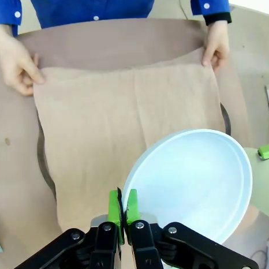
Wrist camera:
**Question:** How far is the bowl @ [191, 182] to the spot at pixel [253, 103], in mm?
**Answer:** 1779mm.

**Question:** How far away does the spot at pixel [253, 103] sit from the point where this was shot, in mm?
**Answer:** 1611mm.

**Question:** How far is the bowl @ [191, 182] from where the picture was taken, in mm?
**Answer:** 167mm.

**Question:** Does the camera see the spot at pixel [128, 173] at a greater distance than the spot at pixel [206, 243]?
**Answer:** Yes.

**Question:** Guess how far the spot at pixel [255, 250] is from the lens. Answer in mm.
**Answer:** 1515mm.

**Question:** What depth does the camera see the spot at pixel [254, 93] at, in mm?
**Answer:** 1624mm.

